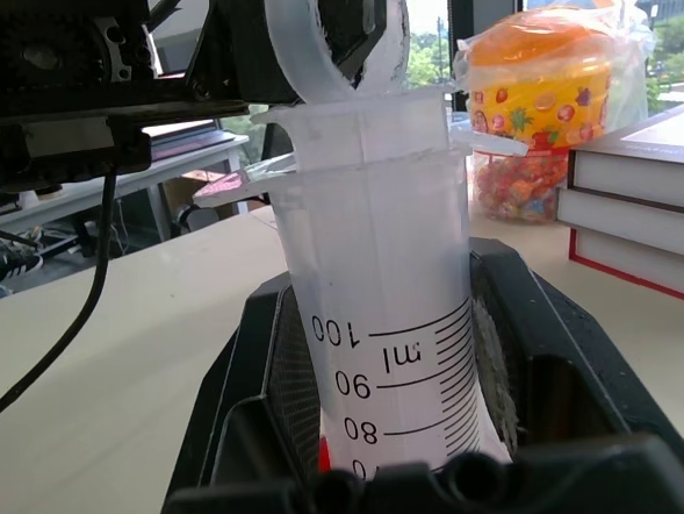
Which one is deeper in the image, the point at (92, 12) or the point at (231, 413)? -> The point at (92, 12).
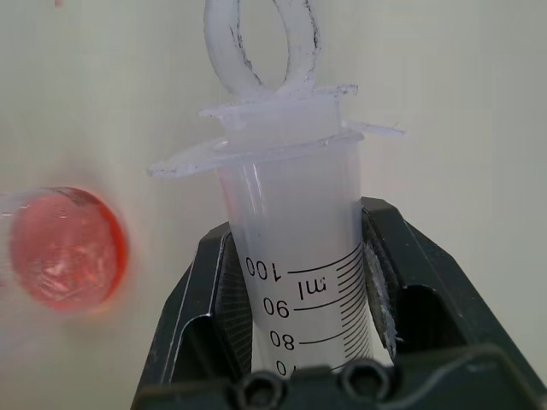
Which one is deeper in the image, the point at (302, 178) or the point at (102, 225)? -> The point at (102, 225).
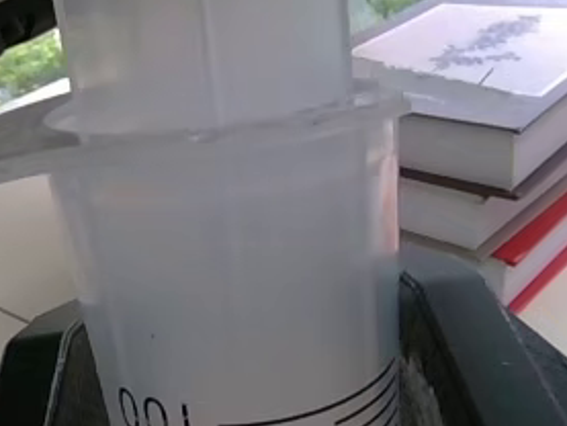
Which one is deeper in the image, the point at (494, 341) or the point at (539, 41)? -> The point at (539, 41).
